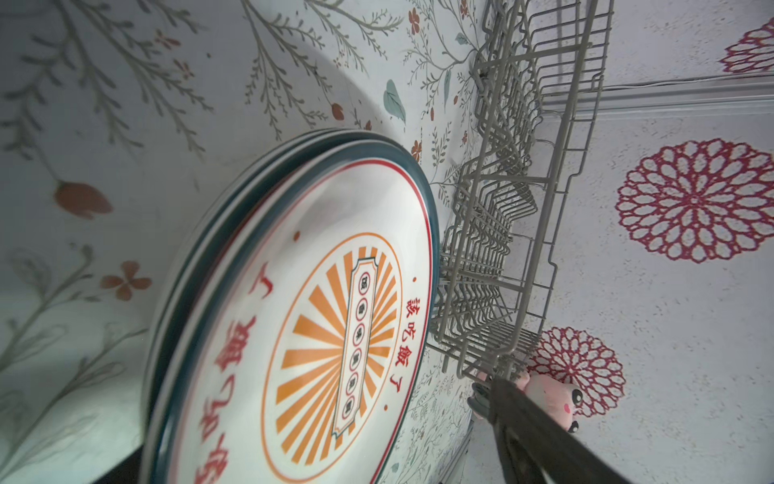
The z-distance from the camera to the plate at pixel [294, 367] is 11 centimetres.
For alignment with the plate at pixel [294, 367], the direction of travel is left.
